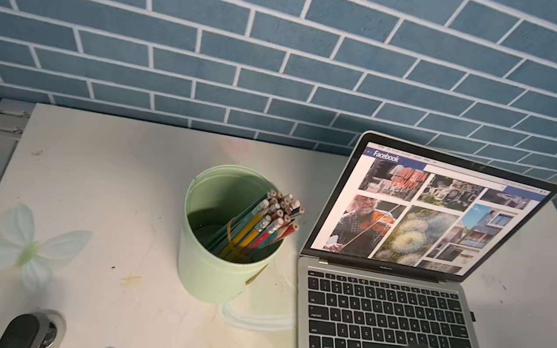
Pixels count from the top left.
The scene depth at the pencil cup at (217, 266) is 27.0 centimeters.
The camera's distance to the spot at pixel (218, 244) comes out to 32.2 centimeters.
The spot at pixel (123, 246) lies at roughly 38.1 centimeters from the camera.
The range from the camera to the spot at pixel (400, 293) is 47.5 centimeters.
